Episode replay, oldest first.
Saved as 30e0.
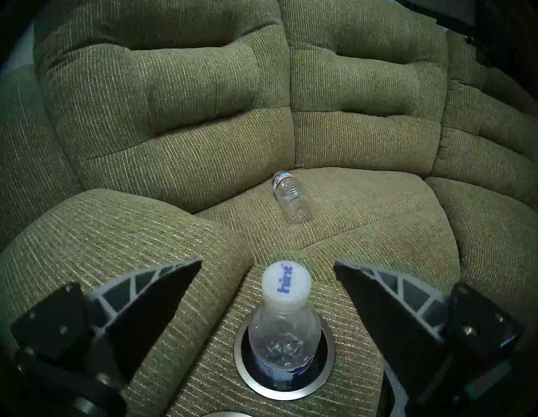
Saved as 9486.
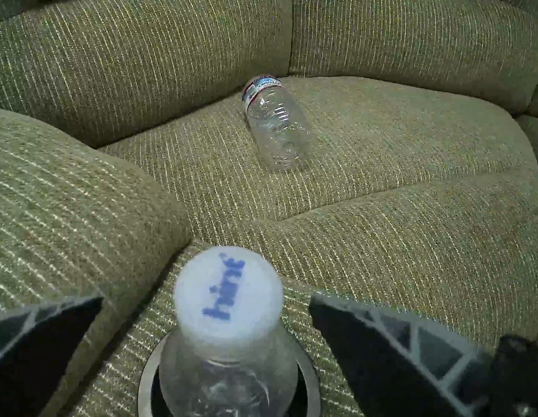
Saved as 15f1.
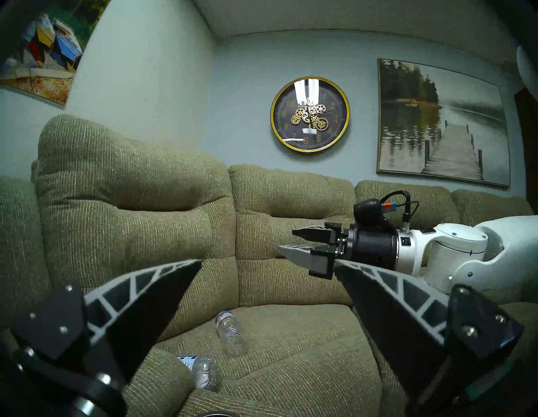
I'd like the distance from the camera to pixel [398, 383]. I'd estimate 44.1 centimetres.
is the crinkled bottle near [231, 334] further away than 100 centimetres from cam no
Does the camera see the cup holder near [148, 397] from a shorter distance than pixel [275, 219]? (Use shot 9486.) yes
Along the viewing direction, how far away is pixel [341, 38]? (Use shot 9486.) That's 64.1 centimetres.
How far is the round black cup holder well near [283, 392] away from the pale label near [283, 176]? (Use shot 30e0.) They're about 42.5 centimetres apart.
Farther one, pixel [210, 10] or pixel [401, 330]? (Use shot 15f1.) I'd go with pixel [210, 10].
